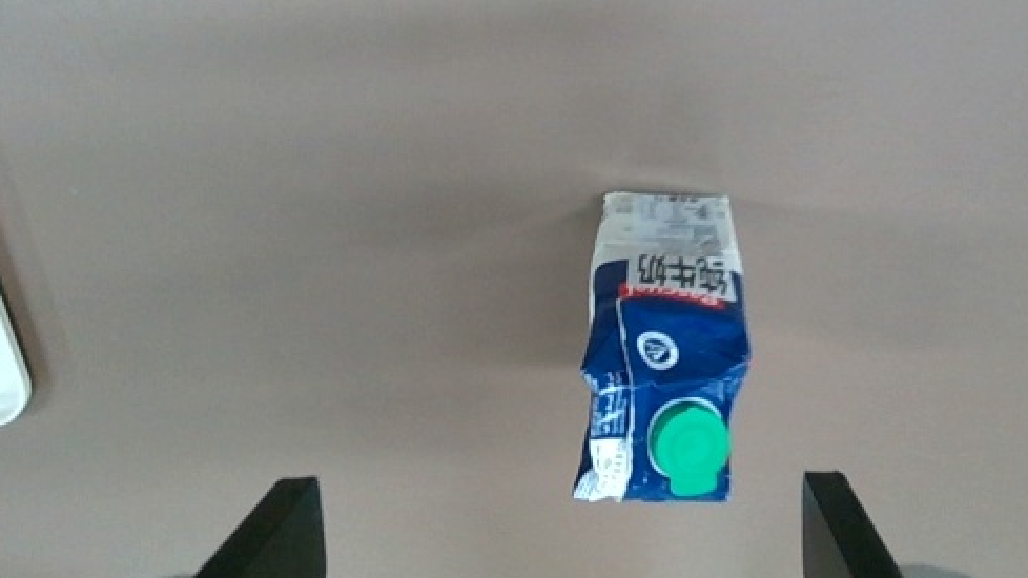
[request] Hey, how wide's the green cap (metres)? Roughly is fine.
[reply] I'd put it at 0.03 metres.
[request] Tell me the distance from the camera to the green cap. Measure in metres. Roughly is fine.
[reply] The green cap sits about 0.33 metres away.
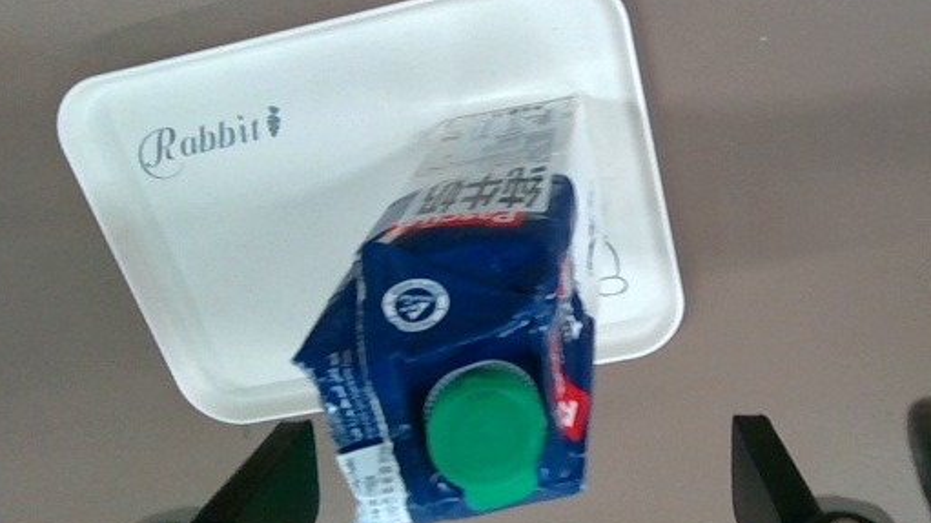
[request] Tell me the distance from the camera to the green cap. Measure in metres. Roughly is fine.
[reply] The green cap sits about 0.19 metres away.
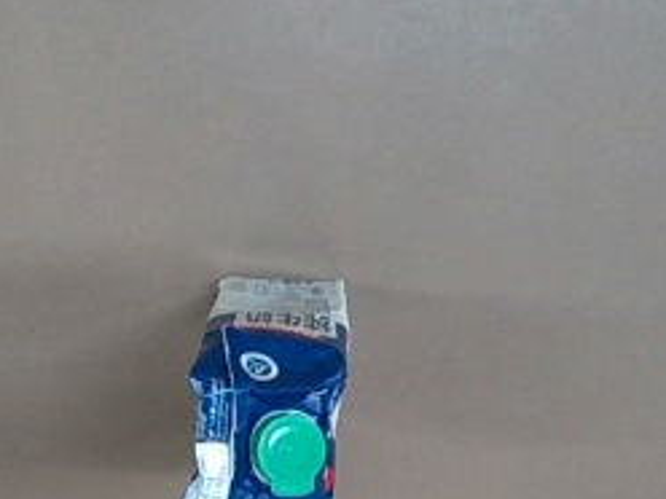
[request] Tell me the distance from the camera to the green cap. Measure in metres. Roughly is fine.
[reply] The green cap sits about 0.45 metres away.
